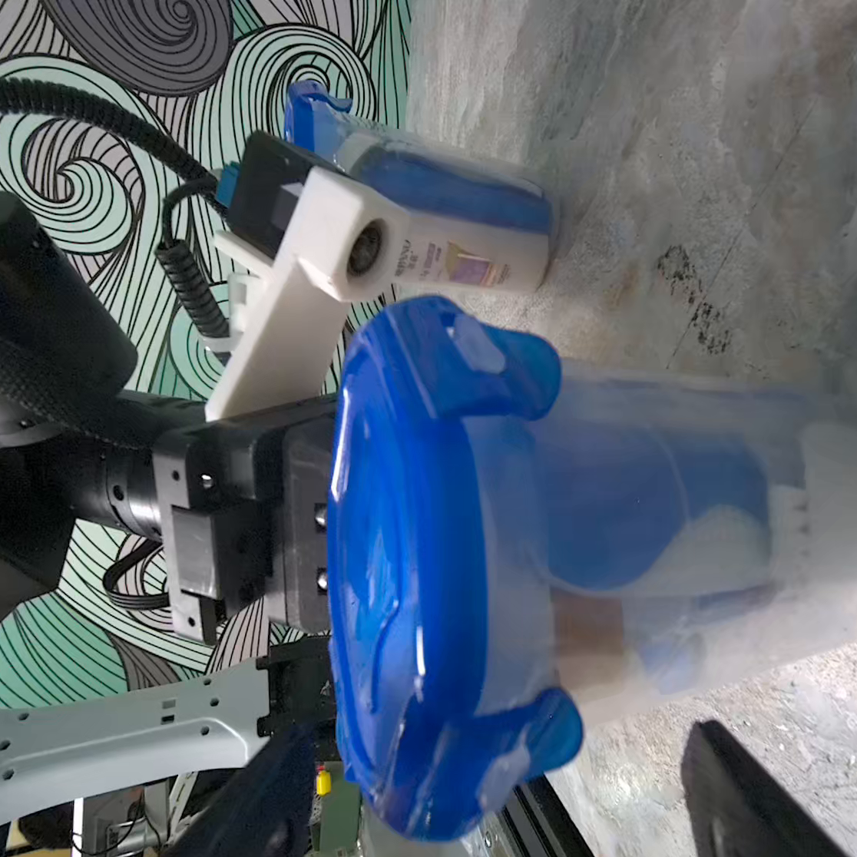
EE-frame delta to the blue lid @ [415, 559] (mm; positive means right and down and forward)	(-10, -44, -5)
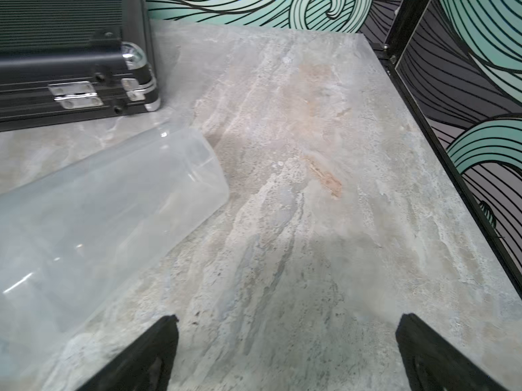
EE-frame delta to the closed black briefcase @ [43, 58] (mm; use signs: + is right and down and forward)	(-205, -101, 156)
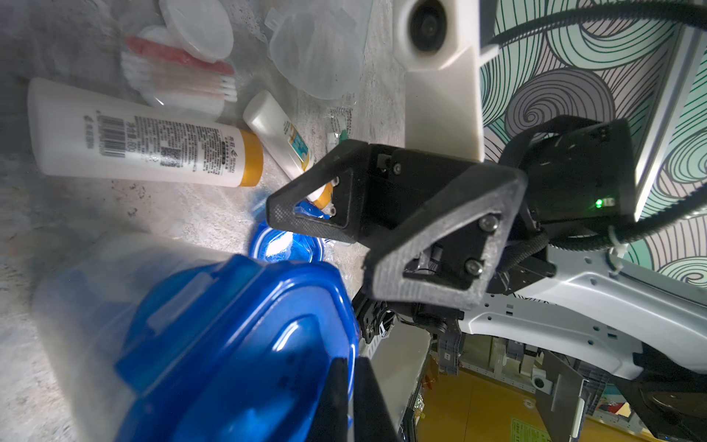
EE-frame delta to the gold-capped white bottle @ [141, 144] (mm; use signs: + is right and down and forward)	(-113, -64, 78)
